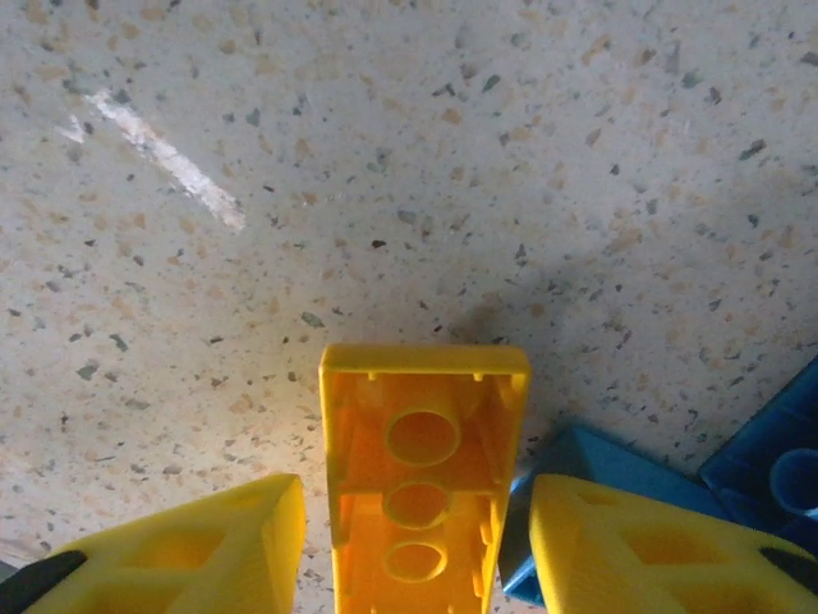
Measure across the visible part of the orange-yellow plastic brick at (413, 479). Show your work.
Real size ≈ 3.2 cm
Opposite edges: (327, 479), (510, 479)
Size in the image = 510 - 327 = 183 px
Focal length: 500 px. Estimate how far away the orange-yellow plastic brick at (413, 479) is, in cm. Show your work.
Depth = focal length · real size / size in the image = 500 · 3.2 / 183 = 8.7 cm
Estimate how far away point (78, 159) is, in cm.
8.1
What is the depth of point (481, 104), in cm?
7.9
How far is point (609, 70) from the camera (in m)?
0.077
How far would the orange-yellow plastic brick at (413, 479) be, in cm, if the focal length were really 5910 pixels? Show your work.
Depth = focal length · real size / size in the image = 5910 · 3.2 / 183 = 103.3 cm
